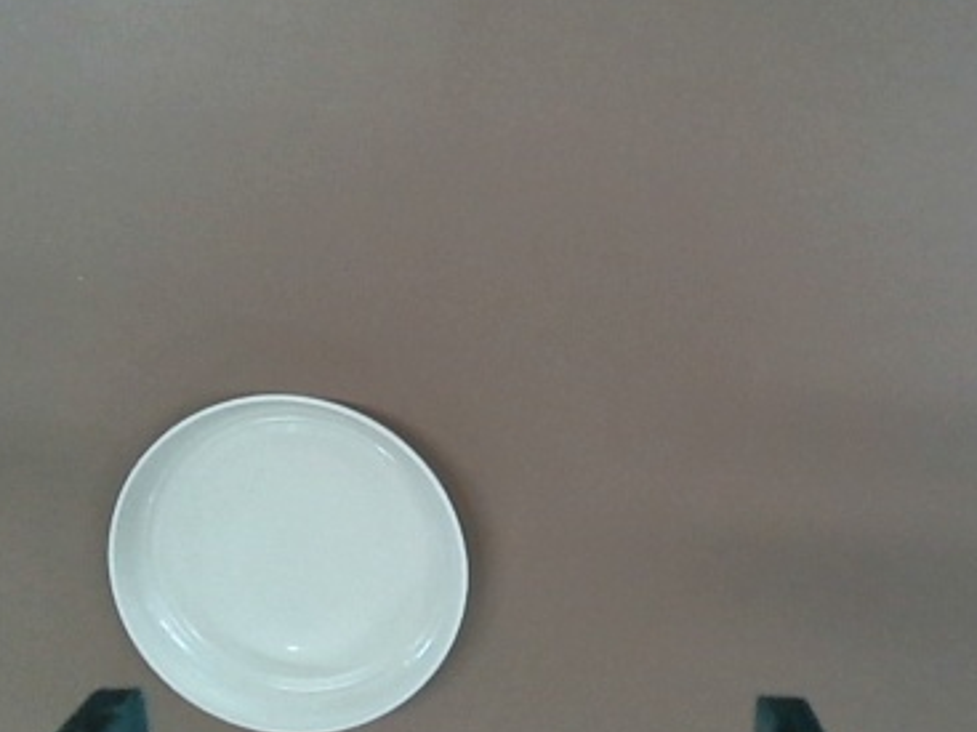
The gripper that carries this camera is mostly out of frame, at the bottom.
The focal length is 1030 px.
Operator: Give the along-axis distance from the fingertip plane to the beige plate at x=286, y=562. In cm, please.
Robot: The forward distance from the fingertips along the tool axis to the beige plate at x=286, y=562 is 41.3 cm.
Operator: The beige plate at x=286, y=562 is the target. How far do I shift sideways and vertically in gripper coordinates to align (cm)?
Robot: The sideways and vertical offset from the gripper's axis to the beige plate at x=286, y=562 is 12.3 cm to the left and 11.3 cm down.
